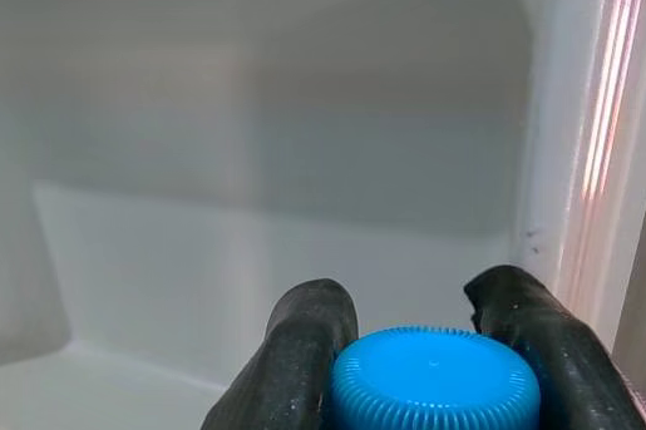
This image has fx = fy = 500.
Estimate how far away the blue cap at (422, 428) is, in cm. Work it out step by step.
Physical size ≈ 2.6 cm
Edge pixels: (335, 428), (536, 428)
Apparent size = 536 − 335 = 201 px
Depth = focal length × physical size ÷ apparent size = 500 × 2.6 ÷ 201 = 6.5 cm
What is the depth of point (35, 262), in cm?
29.7
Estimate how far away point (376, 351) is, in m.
0.076
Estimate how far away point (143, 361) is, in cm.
29.6
